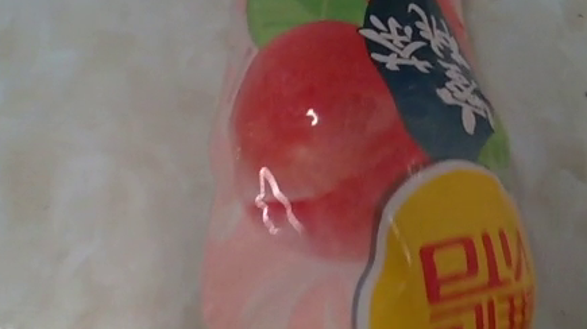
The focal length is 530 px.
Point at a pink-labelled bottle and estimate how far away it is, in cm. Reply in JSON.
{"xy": [324, 185], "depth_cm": 8.8}
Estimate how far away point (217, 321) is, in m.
0.09
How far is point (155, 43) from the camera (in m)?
0.16
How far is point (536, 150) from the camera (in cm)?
16.6
